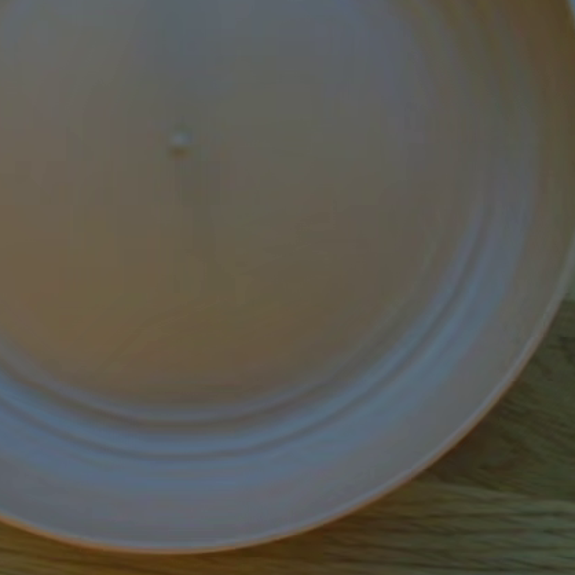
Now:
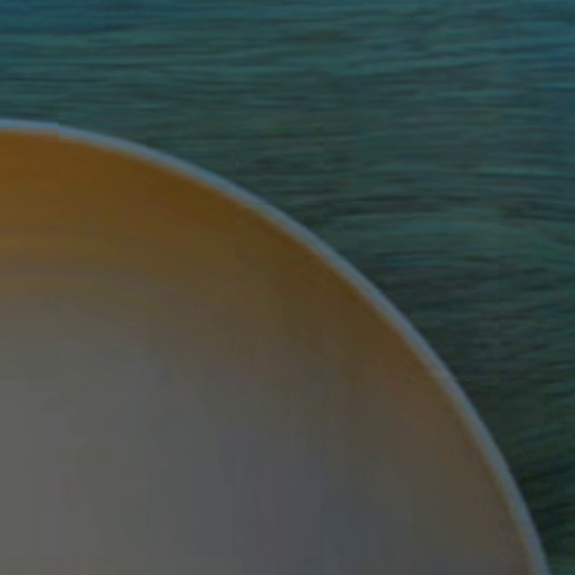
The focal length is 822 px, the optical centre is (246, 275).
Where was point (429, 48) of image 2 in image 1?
out of view
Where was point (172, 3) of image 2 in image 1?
out of view
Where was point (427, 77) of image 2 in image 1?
out of view
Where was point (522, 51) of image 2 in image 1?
out of view
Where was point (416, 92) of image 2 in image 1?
out of view
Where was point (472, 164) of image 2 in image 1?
out of view
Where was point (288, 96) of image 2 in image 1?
out of view
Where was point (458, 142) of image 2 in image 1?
out of view
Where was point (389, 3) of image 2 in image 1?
out of view
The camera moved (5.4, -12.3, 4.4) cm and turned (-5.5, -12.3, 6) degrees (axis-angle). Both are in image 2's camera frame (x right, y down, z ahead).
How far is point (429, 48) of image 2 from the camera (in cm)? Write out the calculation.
Match in image 1: out of view, so can't triangulate
Depth ≈ 15.0 cm
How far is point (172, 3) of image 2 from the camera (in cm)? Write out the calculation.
Match in image 1: out of view, so can't triangulate
Depth ≈ 16.1 cm
